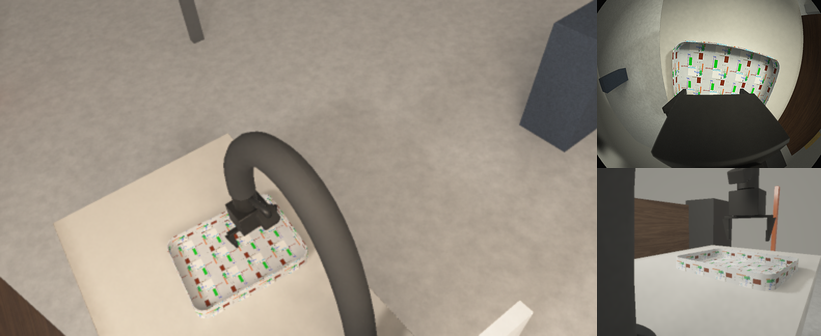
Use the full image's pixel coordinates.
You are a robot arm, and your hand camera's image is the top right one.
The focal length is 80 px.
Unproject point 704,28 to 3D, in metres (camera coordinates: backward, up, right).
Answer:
(-0.160, 0.130, -0.011)

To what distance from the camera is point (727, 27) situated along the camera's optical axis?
0.520 ft

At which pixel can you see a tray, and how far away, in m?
[722, 70], 0.200 m

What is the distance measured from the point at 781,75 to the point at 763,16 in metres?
0.20

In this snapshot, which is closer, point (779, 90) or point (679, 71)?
point (679, 71)

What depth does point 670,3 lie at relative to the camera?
0.12 m

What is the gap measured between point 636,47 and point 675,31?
145.4 centimetres

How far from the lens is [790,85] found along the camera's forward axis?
8.61 inches

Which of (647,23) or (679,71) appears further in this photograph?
(647,23)

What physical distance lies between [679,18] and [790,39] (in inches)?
13.63

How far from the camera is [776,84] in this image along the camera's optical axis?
0.22m

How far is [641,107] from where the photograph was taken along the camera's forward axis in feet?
4.71

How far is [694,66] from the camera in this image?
19.7cm

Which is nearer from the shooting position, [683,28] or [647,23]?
[683,28]

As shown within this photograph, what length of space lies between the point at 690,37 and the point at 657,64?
3.786 ft

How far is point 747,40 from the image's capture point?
169 mm

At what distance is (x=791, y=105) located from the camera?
0.34 metres

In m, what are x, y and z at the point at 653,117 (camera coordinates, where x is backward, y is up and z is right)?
(-1.544, -0.809, -1.329)
